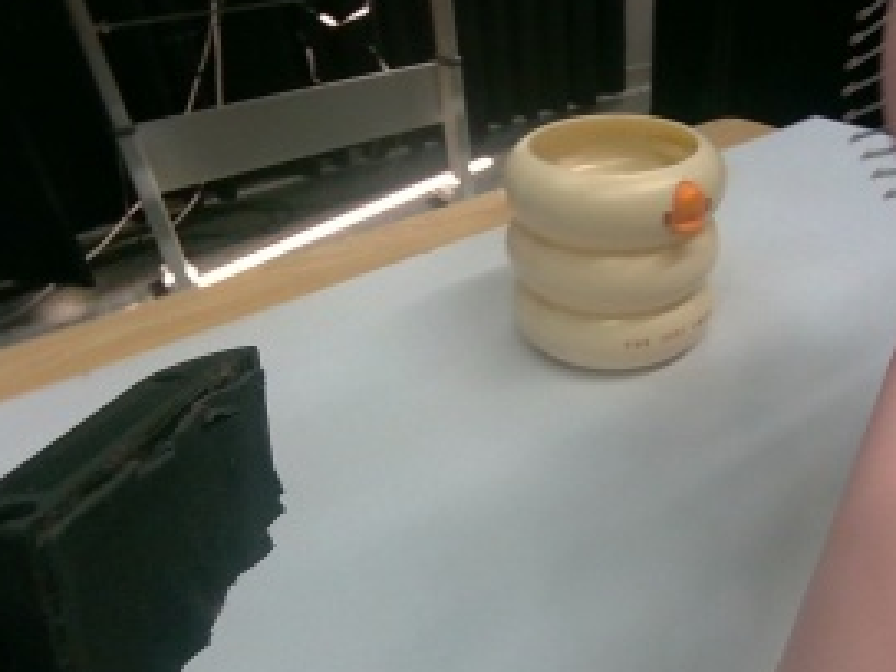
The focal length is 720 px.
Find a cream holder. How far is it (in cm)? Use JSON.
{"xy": [611, 179], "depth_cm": 29.1}
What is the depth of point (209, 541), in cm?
7.1
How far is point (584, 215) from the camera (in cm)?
29.5
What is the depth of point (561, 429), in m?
0.31
